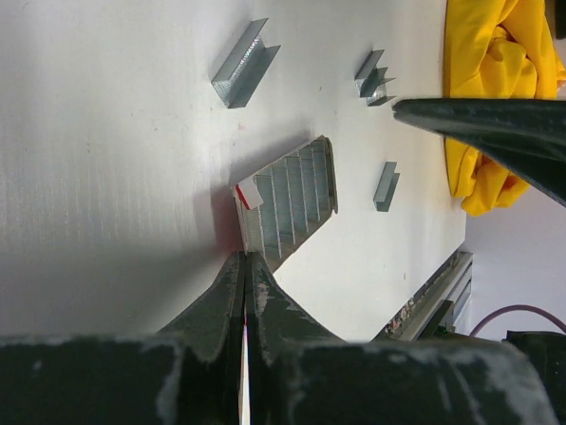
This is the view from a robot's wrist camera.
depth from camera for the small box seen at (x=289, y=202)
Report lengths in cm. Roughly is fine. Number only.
18
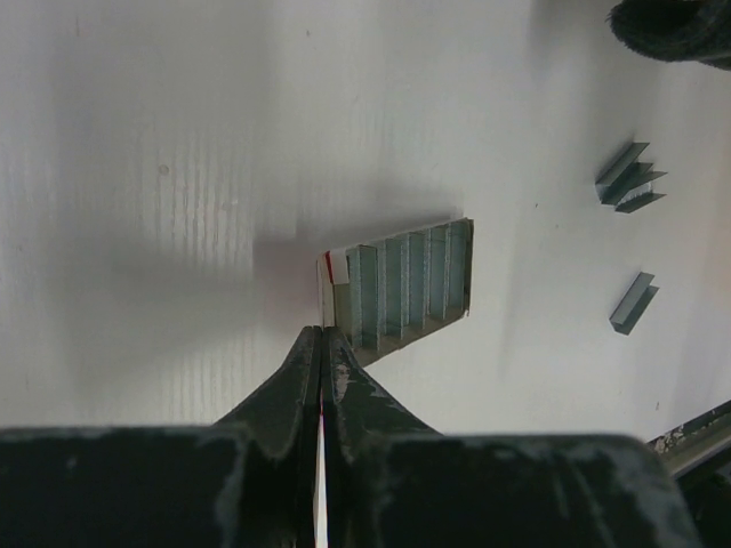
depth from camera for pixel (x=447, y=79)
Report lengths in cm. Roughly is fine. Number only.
18
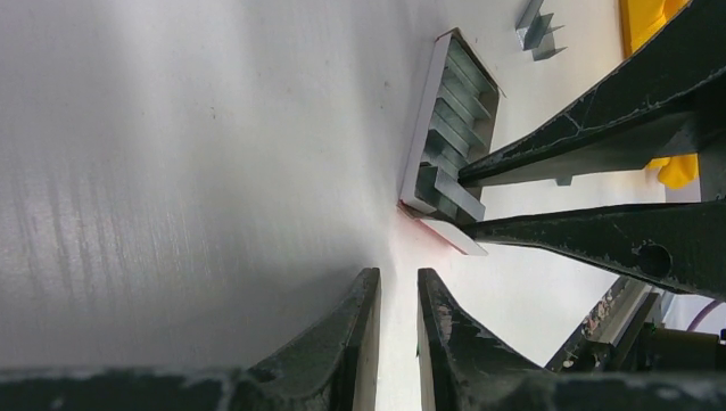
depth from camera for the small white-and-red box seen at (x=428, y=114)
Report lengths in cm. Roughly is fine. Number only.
17
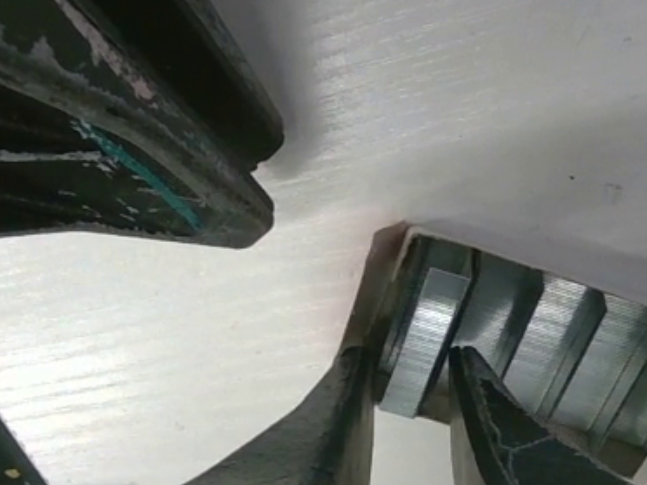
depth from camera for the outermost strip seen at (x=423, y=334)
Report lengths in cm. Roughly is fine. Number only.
14
